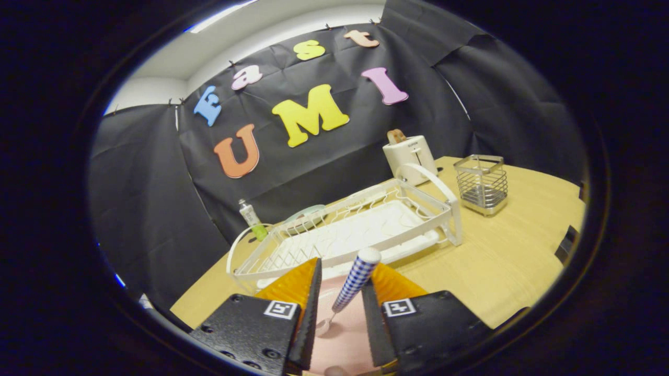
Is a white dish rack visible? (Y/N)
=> Y
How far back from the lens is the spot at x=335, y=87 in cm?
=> 75
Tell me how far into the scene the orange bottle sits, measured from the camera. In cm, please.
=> not in the image
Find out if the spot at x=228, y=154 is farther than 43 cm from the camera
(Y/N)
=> Y
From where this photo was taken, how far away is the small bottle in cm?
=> 60
